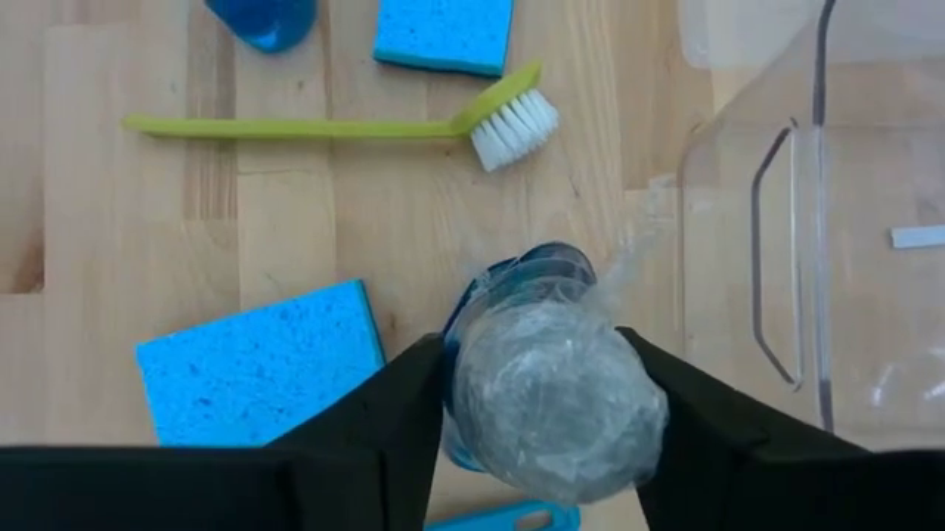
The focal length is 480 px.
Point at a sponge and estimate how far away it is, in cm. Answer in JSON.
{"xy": [247, 373], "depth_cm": 21.3}
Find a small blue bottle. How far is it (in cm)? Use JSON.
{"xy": [270, 22], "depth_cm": 21.0}
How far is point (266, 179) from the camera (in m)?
0.232
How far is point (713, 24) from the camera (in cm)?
23.3
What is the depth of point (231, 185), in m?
0.232
